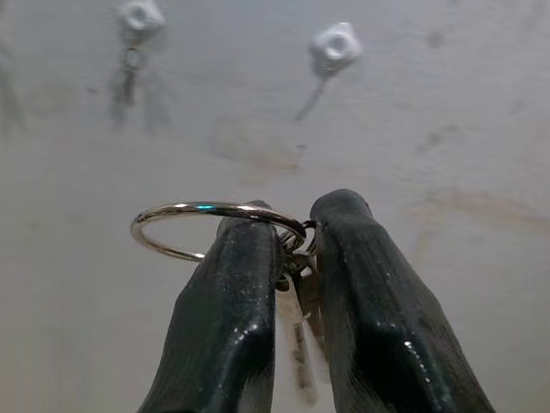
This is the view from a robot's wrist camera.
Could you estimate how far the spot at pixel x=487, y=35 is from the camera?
about 0.419 meters
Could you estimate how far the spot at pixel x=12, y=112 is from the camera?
about 0.513 meters
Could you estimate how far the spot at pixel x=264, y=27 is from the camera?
about 0.443 meters
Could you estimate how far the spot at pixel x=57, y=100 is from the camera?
about 0.499 meters
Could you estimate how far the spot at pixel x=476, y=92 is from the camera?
about 0.437 meters
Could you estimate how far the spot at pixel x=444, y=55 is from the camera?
about 0.429 meters
